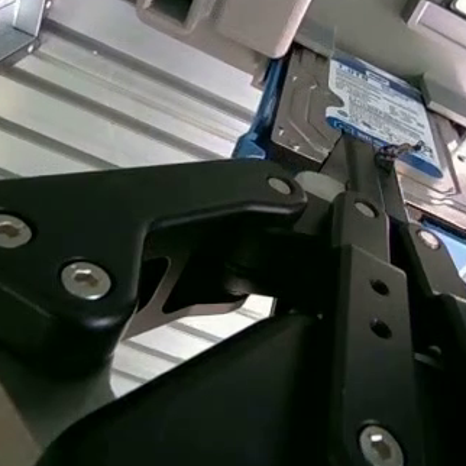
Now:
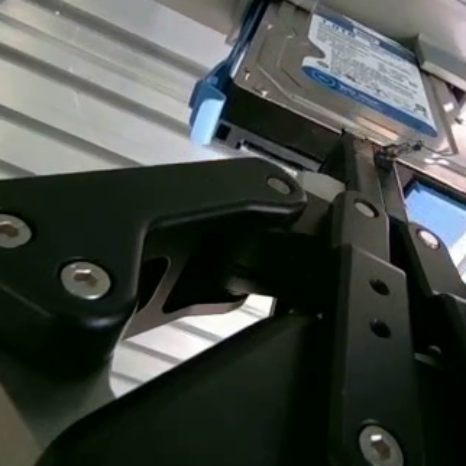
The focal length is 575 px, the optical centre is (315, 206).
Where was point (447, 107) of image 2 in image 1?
[451, 146]
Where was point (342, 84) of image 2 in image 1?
[359, 132]
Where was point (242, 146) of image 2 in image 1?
hidden
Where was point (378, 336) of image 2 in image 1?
on the gripper
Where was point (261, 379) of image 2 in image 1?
on the gripper
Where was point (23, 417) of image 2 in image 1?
on the gripper
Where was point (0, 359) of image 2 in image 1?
on the gripper
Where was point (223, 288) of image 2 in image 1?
on the gripper
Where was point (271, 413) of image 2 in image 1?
on the gripper
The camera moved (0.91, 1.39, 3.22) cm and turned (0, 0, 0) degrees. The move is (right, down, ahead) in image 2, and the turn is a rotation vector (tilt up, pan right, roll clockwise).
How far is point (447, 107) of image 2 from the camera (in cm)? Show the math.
Match in image 1: (451, 146)
Lens distortion: small
With the camera's turn undone = (451, 146) rotated by (0, 0, 0) degrees = (451, 146)
Parallax in y = 146 − 107 = 39 px
Pixels from centre = 146 − 206 = -60 px
Depth = (focal length × move down − pixels from centre × move ahead) / parallax = (575 × 1.39 − (-60) × 3.22) / 39 = (799.25 − (-193.2)) / 39 = 992.45 / 39 = 25.4 cm
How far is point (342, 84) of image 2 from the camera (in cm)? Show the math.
Match in image 1: (359, 132)
Lens distortion: small
With the camera's turn undone = (359, 132) rotated by (0, 0, 0) degrees = (359, 132)
Parallax in y = 132 − 84 = 48 px
Pixels from centre = 132 − 206 = -74 px
Depth = (focal length × move down − pixels from centre × move ahead) / parallax = (575 × 1.39 − (-74) × 3.22) / 48 = (799.25 − (-238.28)) / 48 = 1037.53 / 48 = 21.6 cm
